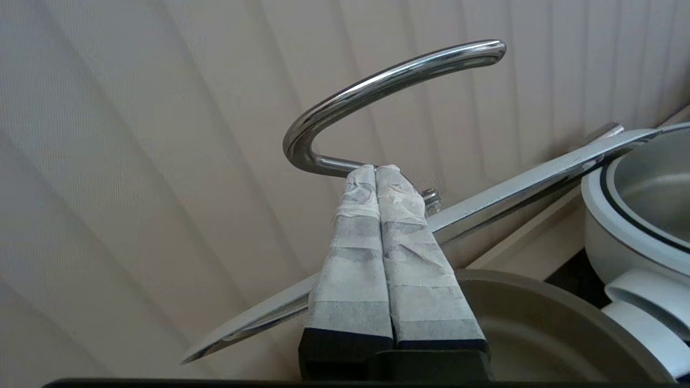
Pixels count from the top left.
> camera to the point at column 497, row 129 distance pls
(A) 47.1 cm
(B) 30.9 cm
(A) 47.1 cm
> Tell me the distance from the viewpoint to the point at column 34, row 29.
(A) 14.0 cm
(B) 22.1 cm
(B) 22.1 cm
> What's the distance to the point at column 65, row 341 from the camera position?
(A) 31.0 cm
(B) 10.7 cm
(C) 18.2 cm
(A) 31.0 cm
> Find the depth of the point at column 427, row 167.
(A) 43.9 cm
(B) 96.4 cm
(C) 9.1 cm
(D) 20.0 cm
(A) 43.9 cm
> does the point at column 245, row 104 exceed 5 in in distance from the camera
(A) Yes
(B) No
(A) Yes
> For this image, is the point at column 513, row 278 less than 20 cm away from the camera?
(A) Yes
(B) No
(B) No
